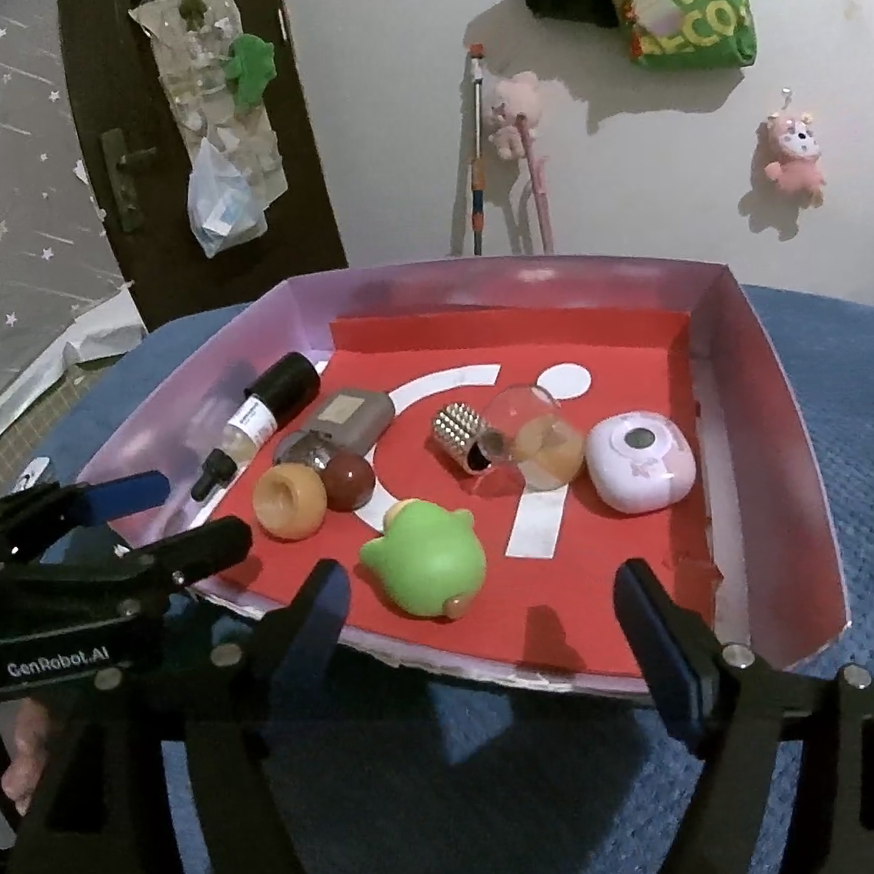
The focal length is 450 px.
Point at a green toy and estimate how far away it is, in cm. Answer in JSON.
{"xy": [423, 560], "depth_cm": 15.2}
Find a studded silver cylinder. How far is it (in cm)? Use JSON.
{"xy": [462, 434], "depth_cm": 21.2}
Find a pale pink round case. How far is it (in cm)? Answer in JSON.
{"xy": [640, 460], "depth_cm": 17.5}
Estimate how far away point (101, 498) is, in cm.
15.4
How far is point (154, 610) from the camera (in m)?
0.096
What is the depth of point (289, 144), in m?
1.079
